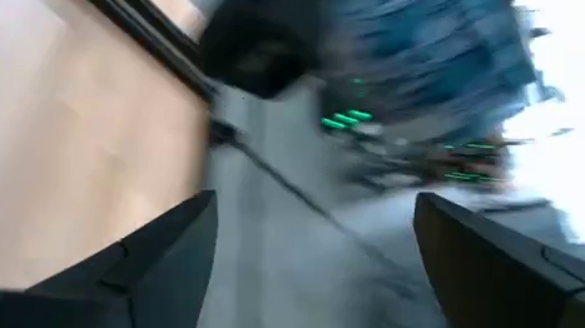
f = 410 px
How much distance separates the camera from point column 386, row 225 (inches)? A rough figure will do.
Its depth is about 149 in.
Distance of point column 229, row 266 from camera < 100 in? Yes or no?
yes
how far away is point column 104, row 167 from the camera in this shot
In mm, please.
The depth is 458 mm.
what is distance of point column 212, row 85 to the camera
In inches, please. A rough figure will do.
The depth is 26 in.
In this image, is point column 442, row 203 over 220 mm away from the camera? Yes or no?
no
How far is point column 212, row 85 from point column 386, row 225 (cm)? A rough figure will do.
335 cm
